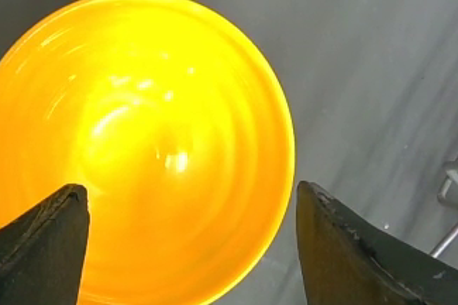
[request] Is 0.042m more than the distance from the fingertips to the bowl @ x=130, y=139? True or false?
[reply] False
